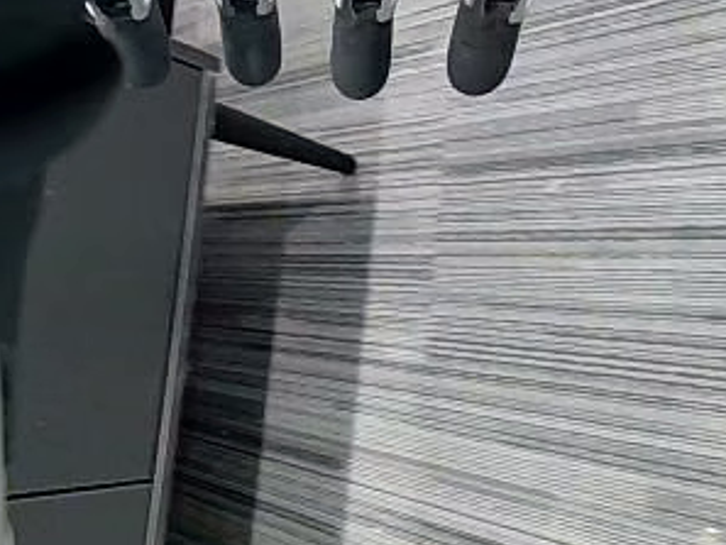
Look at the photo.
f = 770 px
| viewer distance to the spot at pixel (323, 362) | 855 mm |
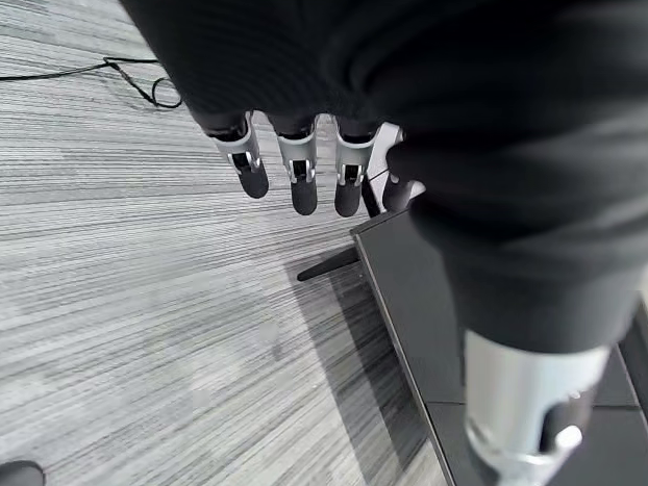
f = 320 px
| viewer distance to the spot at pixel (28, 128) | 554 mm |
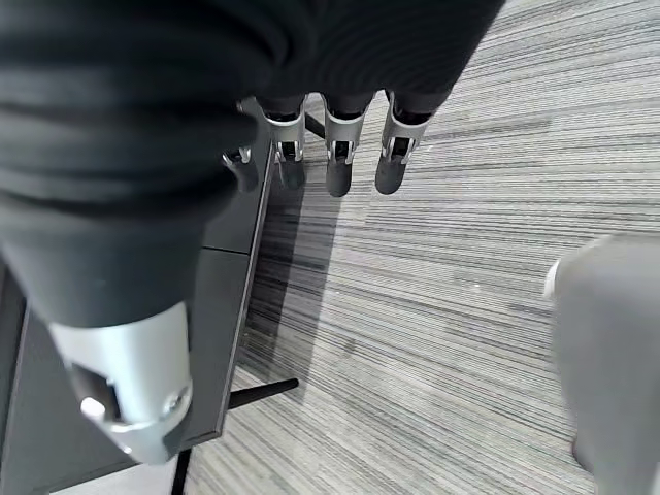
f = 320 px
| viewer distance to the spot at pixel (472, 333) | 579 mm |
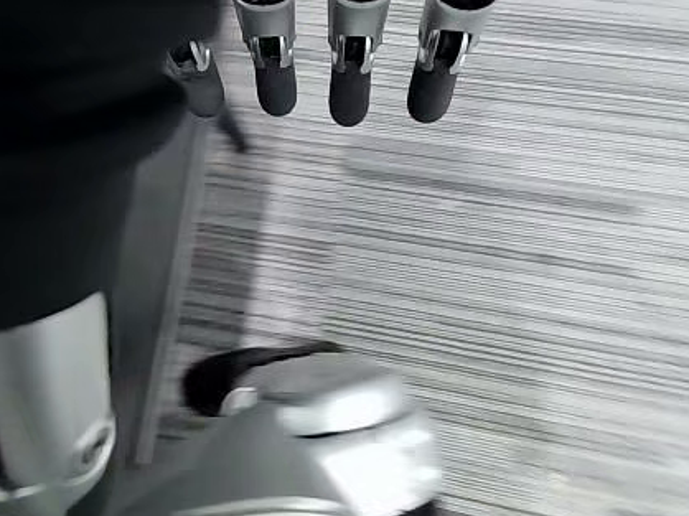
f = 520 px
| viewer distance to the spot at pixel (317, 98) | 611 mm |
